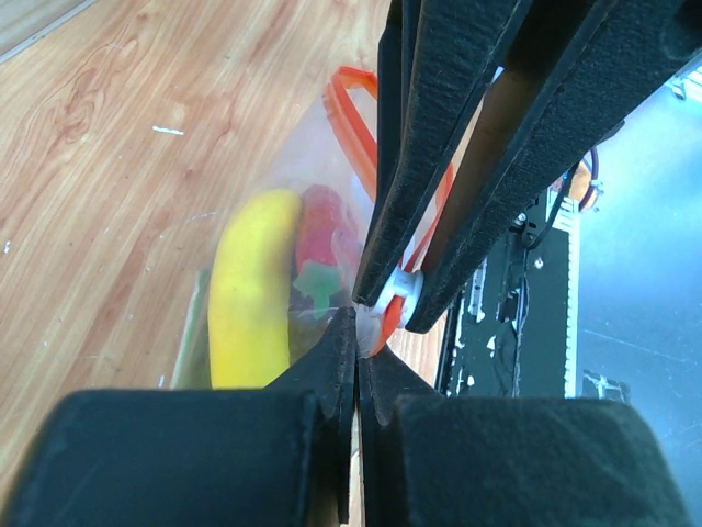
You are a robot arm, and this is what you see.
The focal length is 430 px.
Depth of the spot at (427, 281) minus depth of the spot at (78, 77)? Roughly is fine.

Roughly -28 cm.

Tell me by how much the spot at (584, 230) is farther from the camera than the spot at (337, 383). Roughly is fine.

Roughly 40 cm.

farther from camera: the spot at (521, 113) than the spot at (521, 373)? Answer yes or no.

No.

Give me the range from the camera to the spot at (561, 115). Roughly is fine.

Roughly 7 cm.

